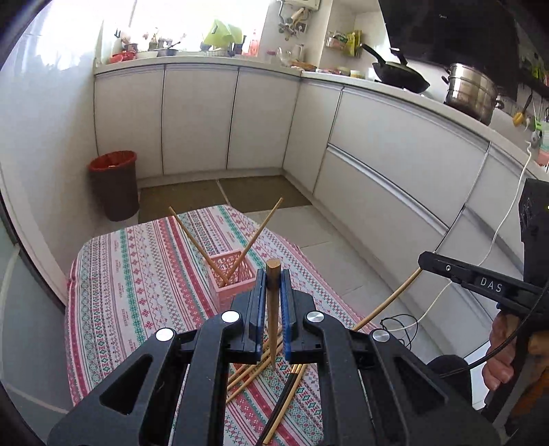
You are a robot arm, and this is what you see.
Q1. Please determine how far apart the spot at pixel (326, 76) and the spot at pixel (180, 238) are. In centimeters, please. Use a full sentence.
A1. Going straight from the spot at pixel (326, 76) to the spot at pixel (180, 238) covers 101.2 cm.

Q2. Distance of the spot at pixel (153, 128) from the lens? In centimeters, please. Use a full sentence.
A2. The z-distance from the camera to the spot at pixel (153, 128) is 90.4 cm.

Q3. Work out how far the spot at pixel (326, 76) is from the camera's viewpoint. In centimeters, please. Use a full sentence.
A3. Along the camera's viewing axis, the spot at pixel (326, 76) is 87.2 cm out.

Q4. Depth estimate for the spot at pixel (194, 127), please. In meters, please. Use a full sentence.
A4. Measured from the camera, the spot at pixel (194, 127) is 1.018 m away.

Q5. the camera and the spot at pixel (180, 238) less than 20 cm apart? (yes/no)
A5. no

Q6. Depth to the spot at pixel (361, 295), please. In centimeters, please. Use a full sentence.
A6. In this image, the depth of the spot at pixel (361, 295) is roughly 78.3 cm.

